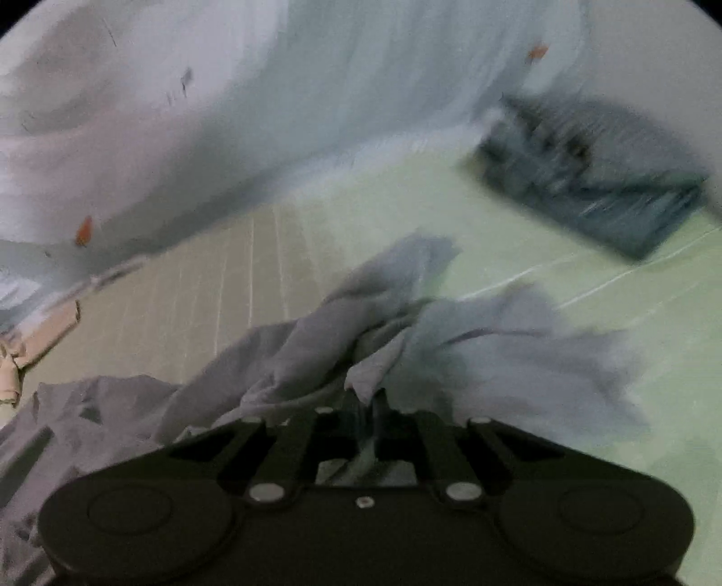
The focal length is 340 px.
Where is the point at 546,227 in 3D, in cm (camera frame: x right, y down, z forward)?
(19.3, -9.2, 31.9)

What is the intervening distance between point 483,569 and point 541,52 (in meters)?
0.714

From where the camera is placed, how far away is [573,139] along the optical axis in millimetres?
293

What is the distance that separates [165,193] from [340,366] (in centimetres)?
40.5

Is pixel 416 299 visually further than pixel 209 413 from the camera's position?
Yes

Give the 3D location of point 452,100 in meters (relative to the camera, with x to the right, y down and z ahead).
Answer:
(0.143, -0.360, 0.477)

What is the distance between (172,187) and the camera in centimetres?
41.5

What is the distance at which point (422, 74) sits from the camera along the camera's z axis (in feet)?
1.404

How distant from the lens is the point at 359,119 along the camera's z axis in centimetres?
46.0

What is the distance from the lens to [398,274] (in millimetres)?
275

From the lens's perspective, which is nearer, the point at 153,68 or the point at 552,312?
the point at 552,312

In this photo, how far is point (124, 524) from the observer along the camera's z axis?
0.037 m

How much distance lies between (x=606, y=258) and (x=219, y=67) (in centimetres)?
51.0

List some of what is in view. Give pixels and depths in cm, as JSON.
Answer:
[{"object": "grey garment", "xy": [361, 316], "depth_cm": 24.0}, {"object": "mat", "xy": [587, 316], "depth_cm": 23.2}, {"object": "pale sheet", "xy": [271, 113], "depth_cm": 39.9}]

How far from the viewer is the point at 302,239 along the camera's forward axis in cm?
39.5

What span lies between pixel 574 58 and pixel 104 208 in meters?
0.880

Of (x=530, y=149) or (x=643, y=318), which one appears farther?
(x=530, y=149)

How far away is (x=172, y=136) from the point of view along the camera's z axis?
14.24 inches
